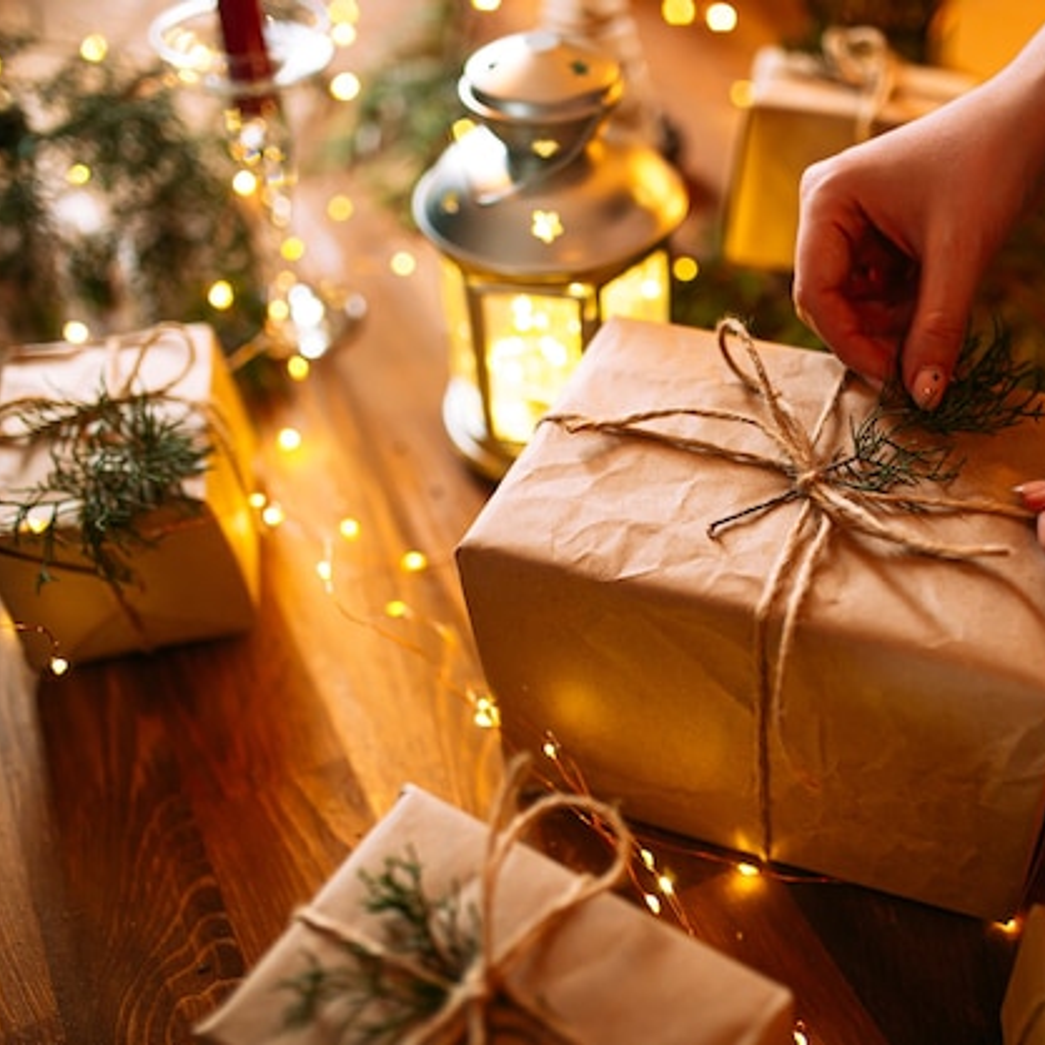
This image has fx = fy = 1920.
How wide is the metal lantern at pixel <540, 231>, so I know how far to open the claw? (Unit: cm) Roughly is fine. 11 centimeters
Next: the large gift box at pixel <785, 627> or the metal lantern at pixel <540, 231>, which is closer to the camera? The large gift box
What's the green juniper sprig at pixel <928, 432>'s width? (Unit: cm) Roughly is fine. 4 centimeters
